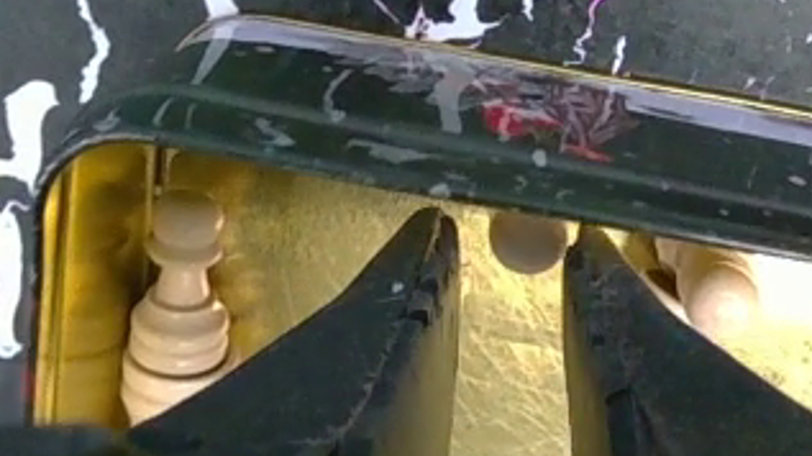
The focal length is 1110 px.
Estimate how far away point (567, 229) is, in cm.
15.0
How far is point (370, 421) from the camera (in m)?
0.080
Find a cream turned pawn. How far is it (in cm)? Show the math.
Position in the image: (178, 318)
Edge pixels: (138, 302), (229, 316)
Apparent span = sqrt((229 - 138)^2 + (316 - 302)^2) = 92 px
True span: about 1.4 cm
Distance = focal length * true span / apparent span = 1110 * 1.4 / 92 = 16.9 cm
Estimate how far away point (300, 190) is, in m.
0.180
